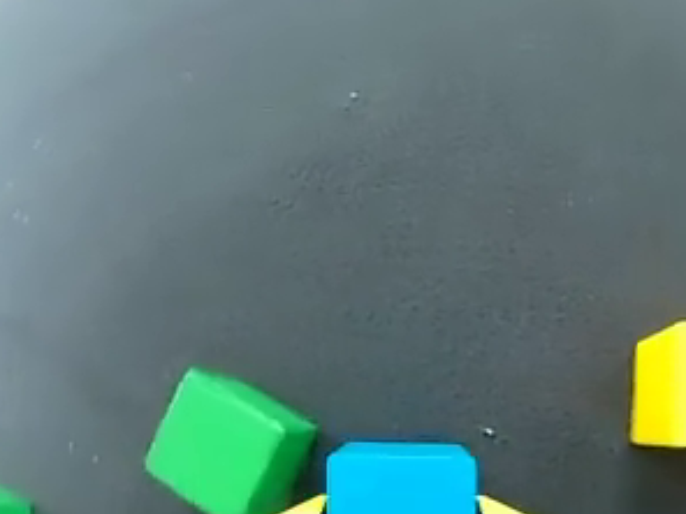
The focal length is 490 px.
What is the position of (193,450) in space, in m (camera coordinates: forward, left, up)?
(0.108, 0.037, -0.046)

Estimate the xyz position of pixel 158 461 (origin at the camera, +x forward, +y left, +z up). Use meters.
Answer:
(0.110, 0.048, -0.050)

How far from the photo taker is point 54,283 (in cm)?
17.3

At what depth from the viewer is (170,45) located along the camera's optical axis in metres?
0.202

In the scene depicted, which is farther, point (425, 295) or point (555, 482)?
point (425, 295)

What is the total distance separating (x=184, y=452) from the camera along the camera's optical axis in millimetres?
109

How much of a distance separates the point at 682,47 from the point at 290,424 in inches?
7.92

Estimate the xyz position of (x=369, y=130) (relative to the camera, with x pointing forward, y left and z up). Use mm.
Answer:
(163, -8, 43)

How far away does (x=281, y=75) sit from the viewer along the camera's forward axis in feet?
0.590

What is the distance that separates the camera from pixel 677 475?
0.106 meters

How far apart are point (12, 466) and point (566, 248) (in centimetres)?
22.2

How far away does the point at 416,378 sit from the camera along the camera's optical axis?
0.133m

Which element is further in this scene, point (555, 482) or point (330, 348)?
point (330, 348)

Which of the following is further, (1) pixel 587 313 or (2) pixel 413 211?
(2) pixel 413 211

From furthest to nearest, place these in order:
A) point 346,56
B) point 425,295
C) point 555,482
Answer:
point 346,56 → point 425,295 → point 555,482

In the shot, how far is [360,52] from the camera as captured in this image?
0.176 metres

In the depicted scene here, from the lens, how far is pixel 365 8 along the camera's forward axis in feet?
0.604

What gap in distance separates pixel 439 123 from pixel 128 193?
0.388 feet

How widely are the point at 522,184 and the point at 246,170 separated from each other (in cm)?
9.3

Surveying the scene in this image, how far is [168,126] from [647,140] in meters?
0.179

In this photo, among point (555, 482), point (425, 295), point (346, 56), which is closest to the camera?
point (555, 482)

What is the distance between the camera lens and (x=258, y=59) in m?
0.186
